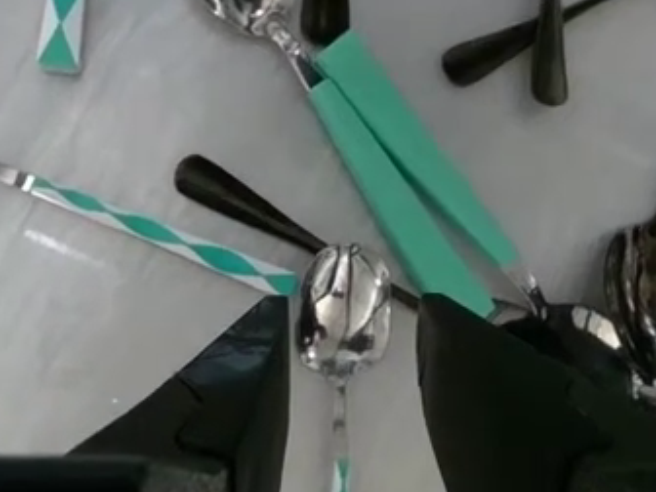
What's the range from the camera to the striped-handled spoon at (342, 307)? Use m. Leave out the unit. 0.231
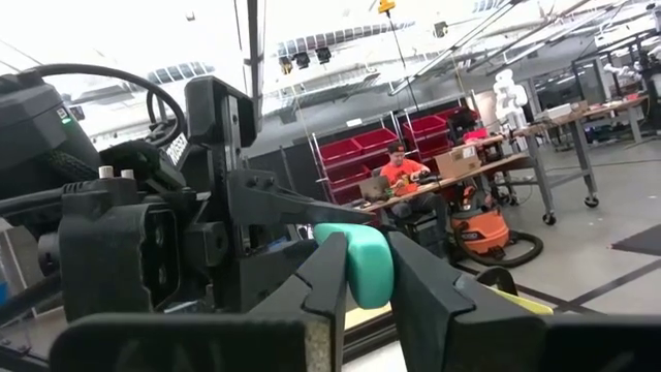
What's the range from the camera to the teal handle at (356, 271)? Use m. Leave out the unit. 0.087
